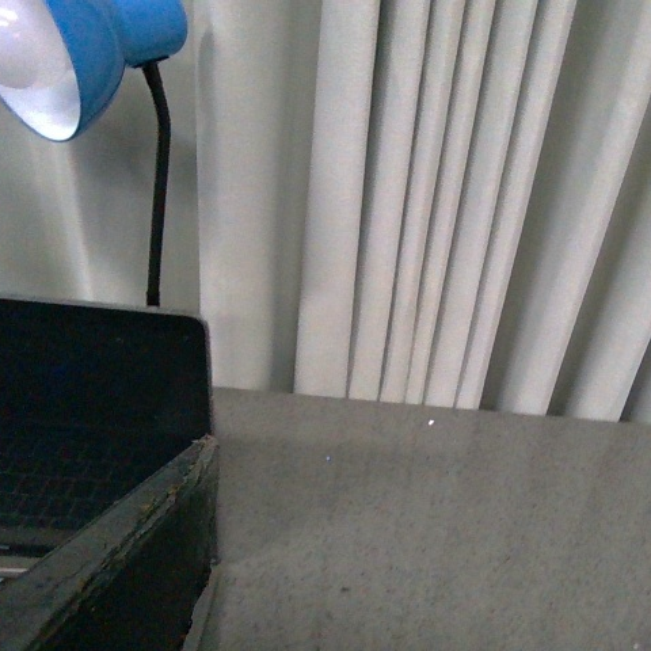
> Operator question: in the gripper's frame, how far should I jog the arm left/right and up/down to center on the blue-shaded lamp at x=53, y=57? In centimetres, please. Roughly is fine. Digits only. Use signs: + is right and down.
-21, -5
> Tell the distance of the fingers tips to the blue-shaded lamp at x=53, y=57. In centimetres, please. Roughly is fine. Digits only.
35
